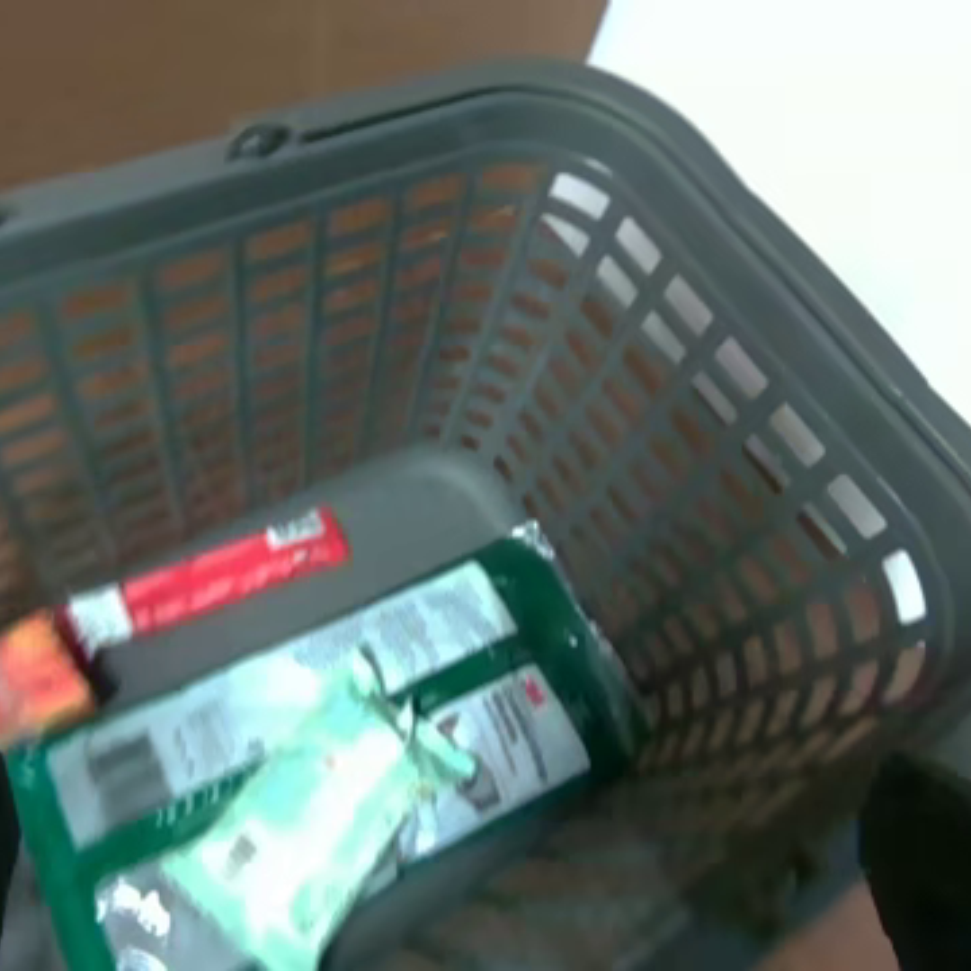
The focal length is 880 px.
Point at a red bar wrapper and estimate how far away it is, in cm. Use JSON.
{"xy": [298, 548], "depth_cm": 49.7}
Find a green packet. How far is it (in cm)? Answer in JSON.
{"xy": [489, 651], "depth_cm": 47.9}
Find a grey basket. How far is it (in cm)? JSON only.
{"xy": [443, 308], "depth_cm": 43.3}
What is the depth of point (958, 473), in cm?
29.1
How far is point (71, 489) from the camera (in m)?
0.381
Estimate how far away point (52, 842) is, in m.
0.402
